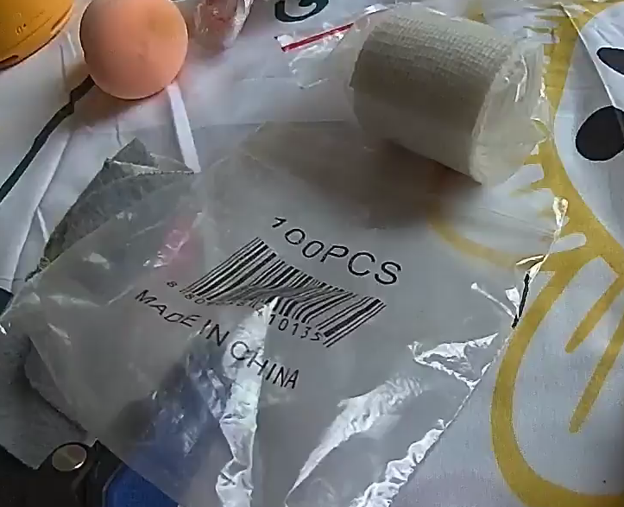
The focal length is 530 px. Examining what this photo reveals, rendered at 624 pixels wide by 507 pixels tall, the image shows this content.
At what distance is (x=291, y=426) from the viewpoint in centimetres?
11.1

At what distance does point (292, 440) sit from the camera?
0.110 metres

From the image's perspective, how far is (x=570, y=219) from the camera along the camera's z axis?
0.394 ft

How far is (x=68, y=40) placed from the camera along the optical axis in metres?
0.225

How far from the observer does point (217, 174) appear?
154 millimetres

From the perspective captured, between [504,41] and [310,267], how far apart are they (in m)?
0.071

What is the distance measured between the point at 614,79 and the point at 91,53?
0.578ft

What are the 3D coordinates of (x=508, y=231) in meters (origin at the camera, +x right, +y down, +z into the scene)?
(0.047, -0.005, 0.122)

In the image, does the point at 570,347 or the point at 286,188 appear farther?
the point at 286,188

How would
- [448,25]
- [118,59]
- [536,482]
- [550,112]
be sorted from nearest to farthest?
[536,482]
[448,25]
[550,112]
[118,59]

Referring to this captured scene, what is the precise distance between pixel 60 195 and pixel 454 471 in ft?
0.478

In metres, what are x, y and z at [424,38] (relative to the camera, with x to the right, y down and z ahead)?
(0.025, -0.050, 0.115)

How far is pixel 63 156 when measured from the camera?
6.98 inches

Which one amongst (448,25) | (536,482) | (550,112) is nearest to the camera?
(536,482)

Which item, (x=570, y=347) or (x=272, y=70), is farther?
(x=272, y=70)

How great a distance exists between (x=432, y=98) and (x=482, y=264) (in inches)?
1.59

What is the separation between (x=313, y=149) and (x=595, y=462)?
10.9cm

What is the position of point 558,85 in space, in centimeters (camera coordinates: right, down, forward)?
(7.4, -5.1, 14.3)

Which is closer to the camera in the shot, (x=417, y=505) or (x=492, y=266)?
(x=417, y=505)

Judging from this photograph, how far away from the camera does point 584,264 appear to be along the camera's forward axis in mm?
113

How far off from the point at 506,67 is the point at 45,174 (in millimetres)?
158

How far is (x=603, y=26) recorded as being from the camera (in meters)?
0.154

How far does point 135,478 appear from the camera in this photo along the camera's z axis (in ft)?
0.289
